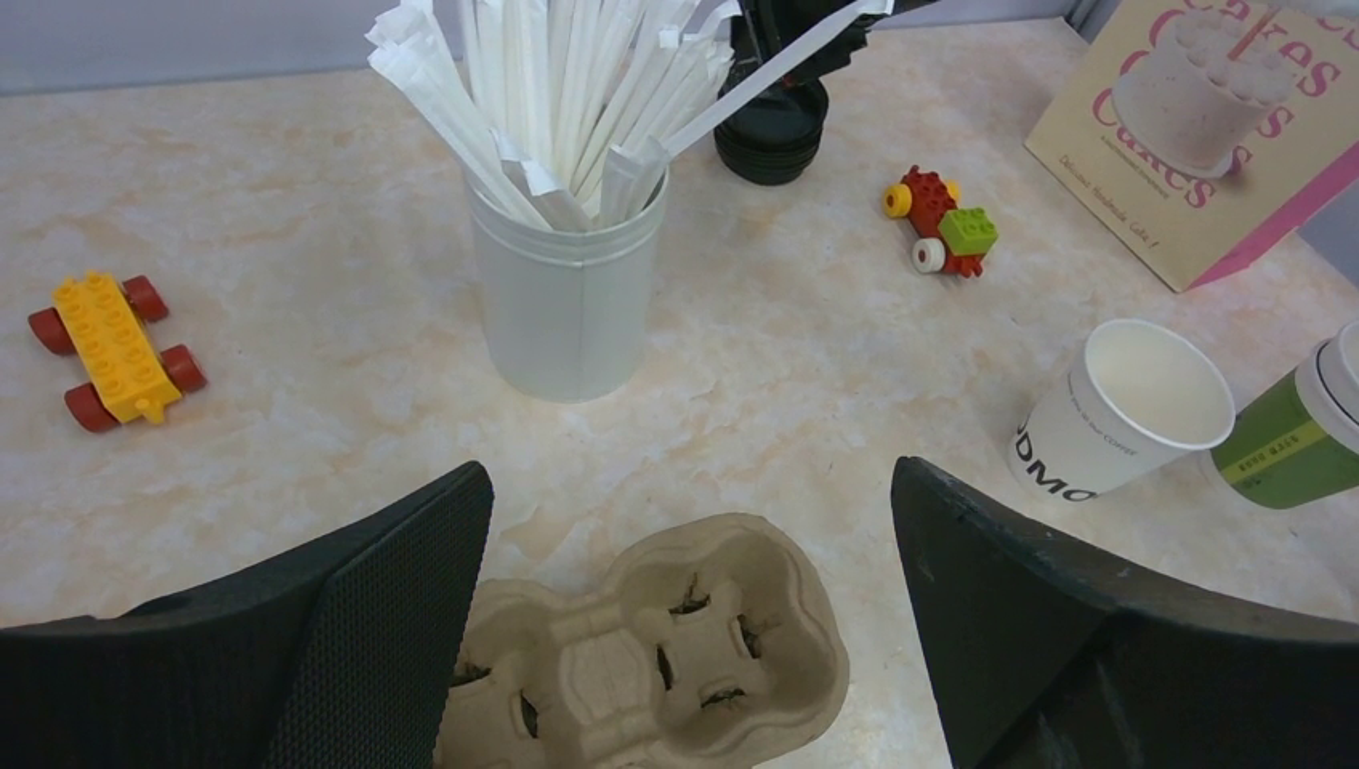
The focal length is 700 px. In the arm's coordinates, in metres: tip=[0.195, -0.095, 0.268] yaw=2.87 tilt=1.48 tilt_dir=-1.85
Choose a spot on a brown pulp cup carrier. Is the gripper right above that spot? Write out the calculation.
Brown pulp cup carrier: pixel (677, 668)
Going straight down, the gripper lands at: (632, 668)
Gap right in the image ≈ 0.024 m
Gap up in the image ≈ 0.010 m
Image right, in the arm's axes = (cos(yaw), sin(yaw)) = (cos(2.87), sin(2.87)) = (-0.963, 0.268)
Image up, in the arm's axes = (-sin(yaw), cos(yaw)) = (-0.268, -0.963)
Move = gap right × image right + gap up × image up = 0.024 × (-0.963, 0.268) + 0.010 × (-0.268, -0.963) = (-0.026, -0.003) m
Target = tip + move = (0.195, -0.095) + (-0.026, -0.003) = (0.169, -0.098) m
Length of the move = √((-0.026)² + (-0.003)²) = 0.026 m
Lined up (within 0.02 m)? 0.026 ≥ 0.02, so no
